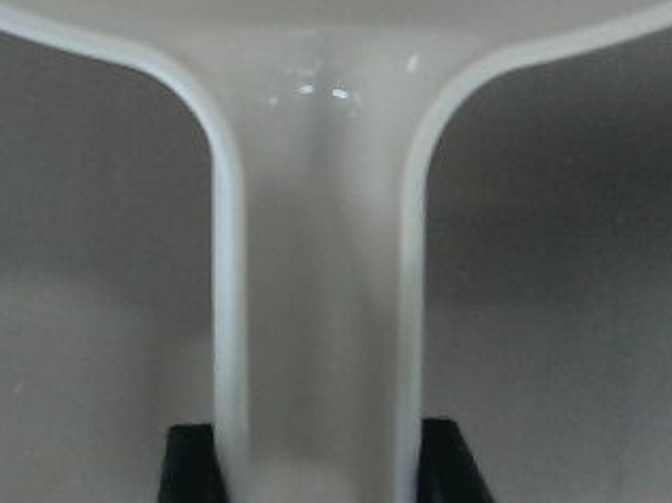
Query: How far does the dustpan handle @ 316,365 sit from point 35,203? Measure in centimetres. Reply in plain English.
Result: The estimated distance from the dustpan handle @ 316,365 to point 35,203 is 8.2 cm.
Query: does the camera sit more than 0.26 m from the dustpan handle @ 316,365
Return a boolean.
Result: false
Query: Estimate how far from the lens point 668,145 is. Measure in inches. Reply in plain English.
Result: Point 668,145 lies at roughly 8.5 in from the camera.
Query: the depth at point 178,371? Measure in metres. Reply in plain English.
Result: The range from the camera to point 178,371 is 0.219 m.
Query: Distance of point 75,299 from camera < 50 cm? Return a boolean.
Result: true
